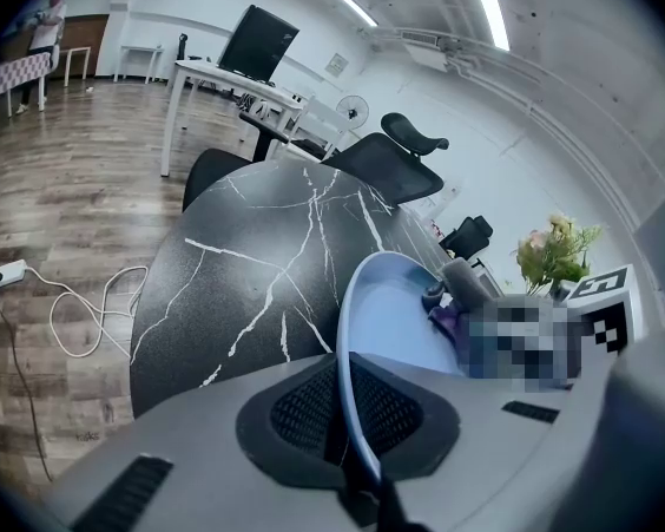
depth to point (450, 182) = 7 ft
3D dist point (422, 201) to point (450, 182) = 2 ft
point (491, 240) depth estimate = 7 ft
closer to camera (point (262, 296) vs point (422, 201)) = Point (262, 296)
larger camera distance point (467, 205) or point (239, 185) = Point (467, 205)
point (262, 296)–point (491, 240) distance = 10 ft
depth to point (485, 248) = 7 ft
